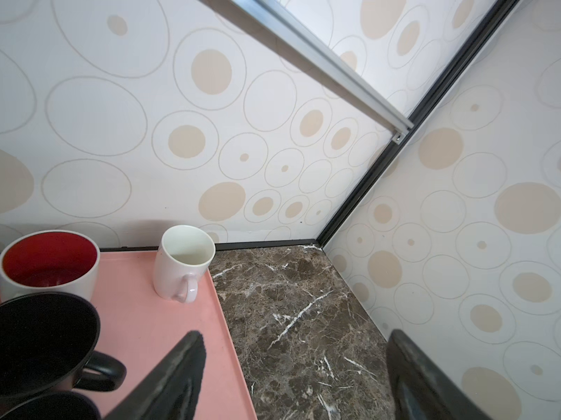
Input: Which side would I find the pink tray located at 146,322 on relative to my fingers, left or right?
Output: Left
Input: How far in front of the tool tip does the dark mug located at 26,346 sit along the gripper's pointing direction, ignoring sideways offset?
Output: 9.7cm
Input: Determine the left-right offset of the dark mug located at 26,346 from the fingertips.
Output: Left: 27.0cm
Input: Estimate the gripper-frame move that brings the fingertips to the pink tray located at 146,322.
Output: Left: 21.8cm, down: 21.2cm, forward: 18.5cm
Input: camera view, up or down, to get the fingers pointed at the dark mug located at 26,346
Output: Down
